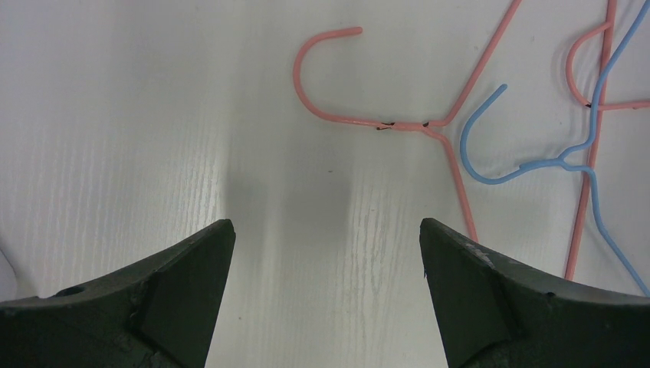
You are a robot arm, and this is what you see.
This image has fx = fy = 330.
The lateral correction needed for the blue hook at <492, 181> is to the right.
The pink hook at <297, 82> lies roughly 0.10m from the fingertips.
The remaining forward travel before the fingers are even with the blue hook at <492, 181> is 0.06m.
